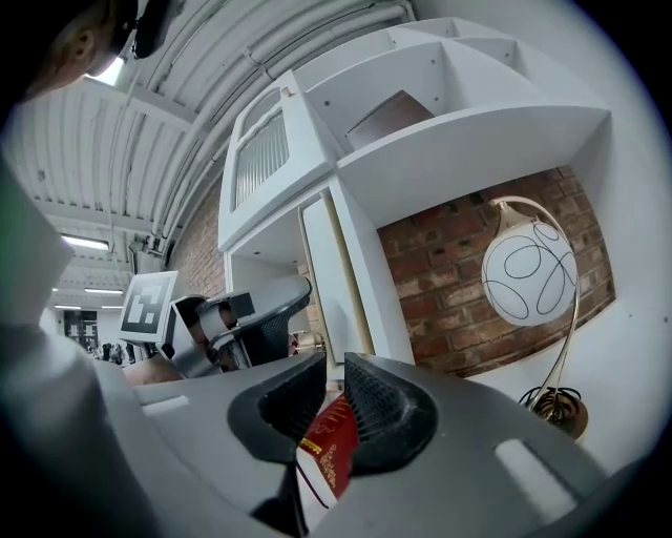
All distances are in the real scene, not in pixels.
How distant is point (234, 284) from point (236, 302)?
0.730 ft

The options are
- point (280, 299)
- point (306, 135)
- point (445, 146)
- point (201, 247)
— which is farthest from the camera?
point (201, 247)

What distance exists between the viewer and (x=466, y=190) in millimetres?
298

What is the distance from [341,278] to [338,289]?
13 mm

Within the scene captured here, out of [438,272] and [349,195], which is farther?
[438,272]

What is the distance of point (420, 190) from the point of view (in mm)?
280

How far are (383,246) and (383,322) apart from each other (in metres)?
0.335

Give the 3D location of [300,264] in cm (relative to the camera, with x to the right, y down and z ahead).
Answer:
(-11.0, -2.1, 48.6)

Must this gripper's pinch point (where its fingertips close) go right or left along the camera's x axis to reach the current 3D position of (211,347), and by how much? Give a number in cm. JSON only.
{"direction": "left", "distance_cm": 9.9}

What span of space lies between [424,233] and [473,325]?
0.280 meters

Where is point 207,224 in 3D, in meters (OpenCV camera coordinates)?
(-1.184, -0.432, 1.199)

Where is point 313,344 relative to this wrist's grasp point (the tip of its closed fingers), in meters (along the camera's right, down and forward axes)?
(-0.031, 0.070, 0.147)

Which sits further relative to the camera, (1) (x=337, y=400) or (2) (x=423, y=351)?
(2) (x=423, y=351)

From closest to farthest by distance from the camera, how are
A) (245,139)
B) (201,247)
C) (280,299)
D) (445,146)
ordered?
(280,299), (445,146), (245,139), (201,247)

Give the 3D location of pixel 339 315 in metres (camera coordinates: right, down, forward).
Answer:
(0.004, 0.052, 0.182)

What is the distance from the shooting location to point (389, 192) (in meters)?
0.271

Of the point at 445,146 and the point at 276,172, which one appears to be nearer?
the point at 445,146

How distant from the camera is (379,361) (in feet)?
0.286

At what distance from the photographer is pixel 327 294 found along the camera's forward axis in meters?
0.192

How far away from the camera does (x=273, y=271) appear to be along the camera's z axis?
1.350 ft

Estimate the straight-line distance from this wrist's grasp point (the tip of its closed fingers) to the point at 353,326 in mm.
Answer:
71

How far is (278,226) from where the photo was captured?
0.866 ft

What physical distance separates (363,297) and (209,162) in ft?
5.891

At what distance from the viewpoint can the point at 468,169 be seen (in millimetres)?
225

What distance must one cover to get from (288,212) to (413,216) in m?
0.359

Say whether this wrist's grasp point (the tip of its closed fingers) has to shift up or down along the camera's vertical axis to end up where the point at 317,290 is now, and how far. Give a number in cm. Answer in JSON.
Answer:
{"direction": "up", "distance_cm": 2.8}

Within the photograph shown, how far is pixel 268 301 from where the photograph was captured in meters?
0.130
